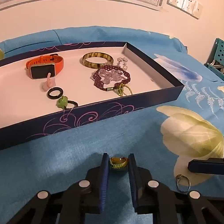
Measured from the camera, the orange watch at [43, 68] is 0.19 m away.
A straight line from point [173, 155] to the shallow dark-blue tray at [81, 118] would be 0.11 m long.
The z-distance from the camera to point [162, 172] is 0.12 m.
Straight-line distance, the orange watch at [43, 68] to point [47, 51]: 0.07 m.
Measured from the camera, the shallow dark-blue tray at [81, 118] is 0.14 m away.
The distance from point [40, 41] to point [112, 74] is 0.22 m.
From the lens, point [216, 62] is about 0.72 m away.
